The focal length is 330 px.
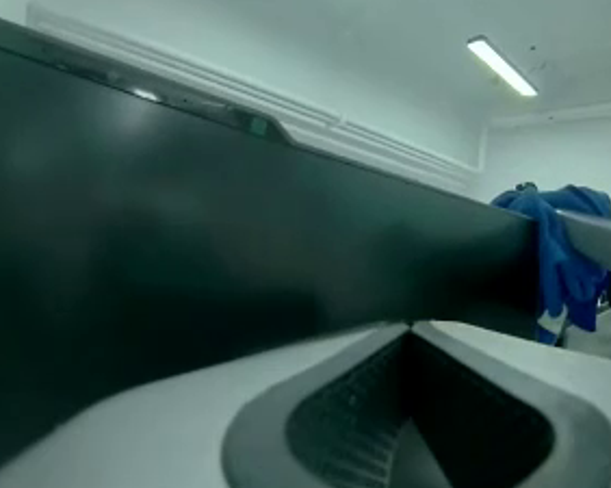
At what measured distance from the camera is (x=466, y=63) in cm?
307.7

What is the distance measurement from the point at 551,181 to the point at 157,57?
13.700ft

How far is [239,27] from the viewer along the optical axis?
2.642 meters

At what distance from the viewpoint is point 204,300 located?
12.0 cm

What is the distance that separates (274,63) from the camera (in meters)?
2.844

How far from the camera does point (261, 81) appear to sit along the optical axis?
8.667 ft

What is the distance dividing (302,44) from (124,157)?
338.9 cm

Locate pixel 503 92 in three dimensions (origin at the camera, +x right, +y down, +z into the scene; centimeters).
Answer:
(254.5, -192.9, 340.1)

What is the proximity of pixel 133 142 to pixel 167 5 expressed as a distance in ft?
10.503

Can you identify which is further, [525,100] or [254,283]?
[525,100]

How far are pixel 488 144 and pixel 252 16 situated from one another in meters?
3.375

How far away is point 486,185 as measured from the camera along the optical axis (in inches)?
150.63

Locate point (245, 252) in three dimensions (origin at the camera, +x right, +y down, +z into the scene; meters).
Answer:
(-0.021, 0.003, 0.124)

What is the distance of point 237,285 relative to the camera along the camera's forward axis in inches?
4.88

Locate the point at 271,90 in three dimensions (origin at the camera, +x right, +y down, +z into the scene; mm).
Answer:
(-338, -1290, 2656)

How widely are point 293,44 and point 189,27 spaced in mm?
993

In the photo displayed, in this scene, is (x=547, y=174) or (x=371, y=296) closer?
(x=371, y=296)

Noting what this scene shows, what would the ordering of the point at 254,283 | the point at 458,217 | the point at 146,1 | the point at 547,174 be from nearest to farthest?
the point at 254,283 → the point at 458,217 → the point at 146,1 → the point at 547,174

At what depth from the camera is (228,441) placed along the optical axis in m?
0.073

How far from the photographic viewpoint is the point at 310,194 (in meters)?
0.133

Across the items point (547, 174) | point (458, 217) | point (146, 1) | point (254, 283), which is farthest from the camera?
point (547, 174)

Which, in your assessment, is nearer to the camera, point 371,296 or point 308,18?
point 371,296

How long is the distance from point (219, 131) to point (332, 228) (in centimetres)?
5.9
